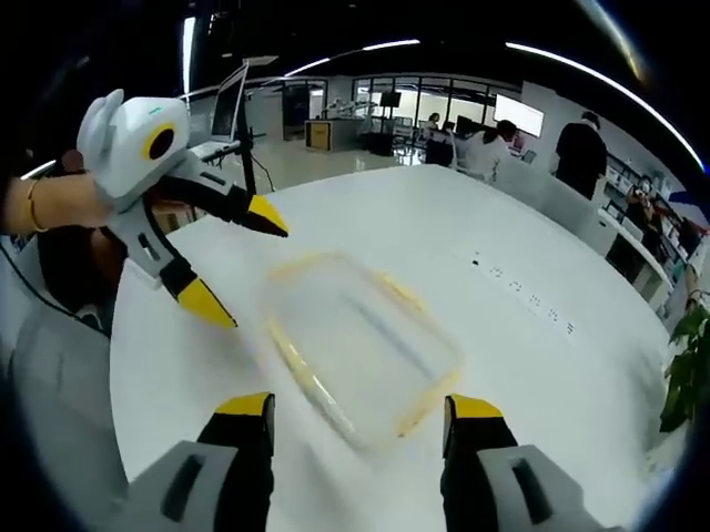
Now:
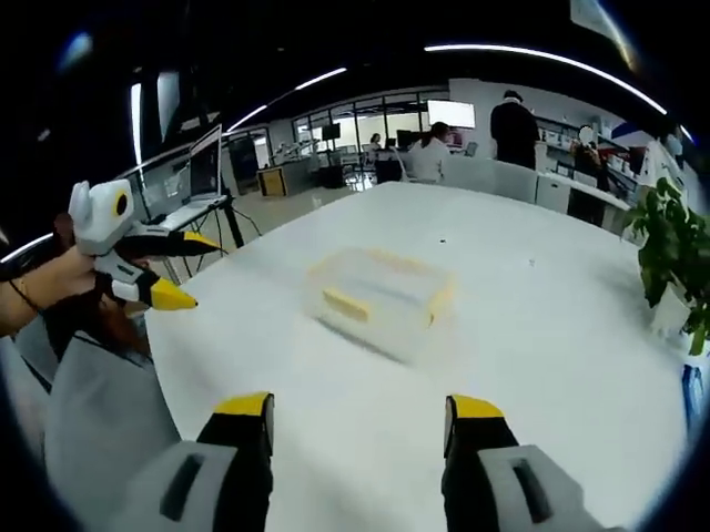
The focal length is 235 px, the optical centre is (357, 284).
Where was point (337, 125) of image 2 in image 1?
[398, 95]
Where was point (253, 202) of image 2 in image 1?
[294, 150]
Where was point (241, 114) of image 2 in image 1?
[301, 62]
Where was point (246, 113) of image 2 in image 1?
[307, 62]
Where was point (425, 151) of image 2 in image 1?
[486, 146]
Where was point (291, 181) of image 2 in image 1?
[337, 137]
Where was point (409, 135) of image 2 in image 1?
[470, 124]
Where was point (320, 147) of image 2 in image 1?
[375, 112]
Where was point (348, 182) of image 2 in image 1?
[396, 153]
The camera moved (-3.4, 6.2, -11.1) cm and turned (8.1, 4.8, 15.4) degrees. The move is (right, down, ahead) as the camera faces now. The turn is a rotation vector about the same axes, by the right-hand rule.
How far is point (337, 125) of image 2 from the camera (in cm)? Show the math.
In image 1: (398, 95)
Lens distortion: too large to triangulate
Estimated depth ≈ 347.1 cm
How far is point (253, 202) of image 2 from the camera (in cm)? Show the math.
In image 1: (294, 150)
Lens distortion: too large to triangulate
Estimated depth ≈ 427.5 cm
